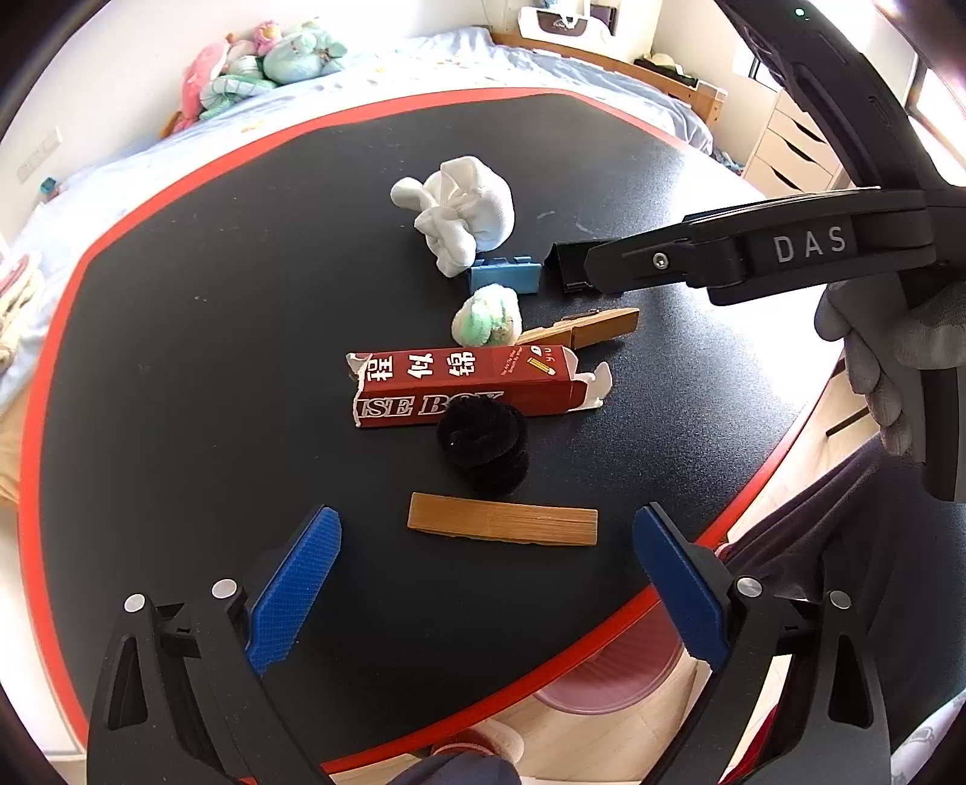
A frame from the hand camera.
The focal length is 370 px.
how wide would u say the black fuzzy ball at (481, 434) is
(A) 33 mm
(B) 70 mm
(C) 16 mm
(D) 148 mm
A
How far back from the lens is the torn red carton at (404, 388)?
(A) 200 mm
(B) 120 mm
B
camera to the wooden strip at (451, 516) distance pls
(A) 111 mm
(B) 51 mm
A
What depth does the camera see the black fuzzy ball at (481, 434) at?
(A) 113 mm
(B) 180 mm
A
